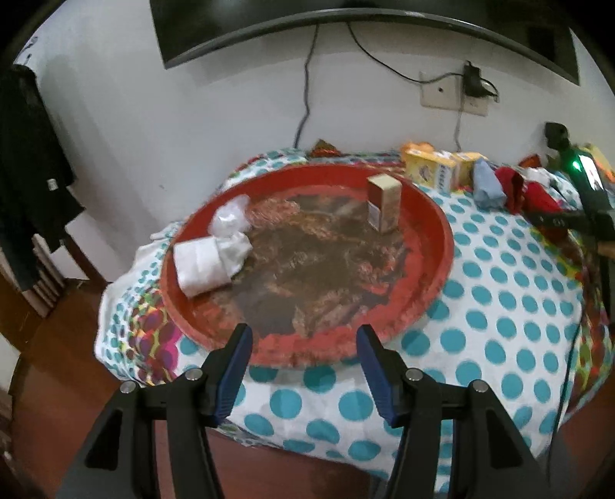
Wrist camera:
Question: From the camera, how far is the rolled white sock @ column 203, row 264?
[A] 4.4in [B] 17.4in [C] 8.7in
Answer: C

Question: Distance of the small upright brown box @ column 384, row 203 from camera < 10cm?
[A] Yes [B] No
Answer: B

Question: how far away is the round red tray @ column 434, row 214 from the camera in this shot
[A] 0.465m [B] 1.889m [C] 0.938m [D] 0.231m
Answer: D

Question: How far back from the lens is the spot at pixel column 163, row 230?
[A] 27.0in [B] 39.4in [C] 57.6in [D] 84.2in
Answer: A

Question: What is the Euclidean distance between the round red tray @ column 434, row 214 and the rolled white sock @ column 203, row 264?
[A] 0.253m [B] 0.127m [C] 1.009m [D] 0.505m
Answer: A

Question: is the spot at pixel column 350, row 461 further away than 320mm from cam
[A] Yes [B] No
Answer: B

